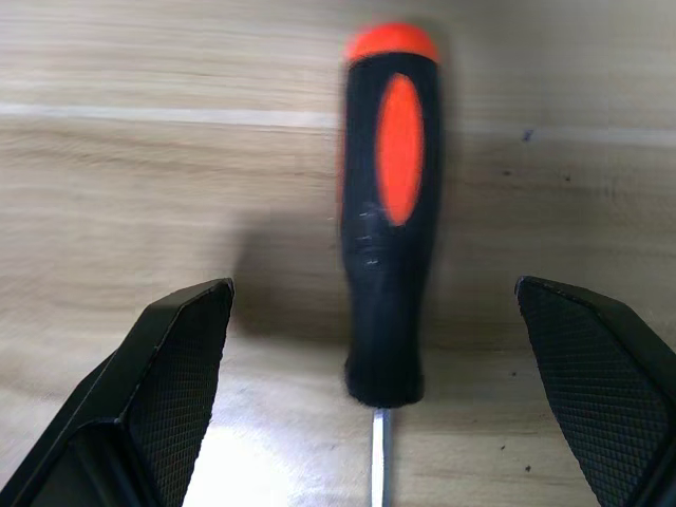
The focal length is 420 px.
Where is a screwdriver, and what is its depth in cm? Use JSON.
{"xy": [391, 179], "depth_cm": 9.6}
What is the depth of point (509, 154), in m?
0.114
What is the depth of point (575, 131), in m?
0.114
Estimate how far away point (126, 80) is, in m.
0.116
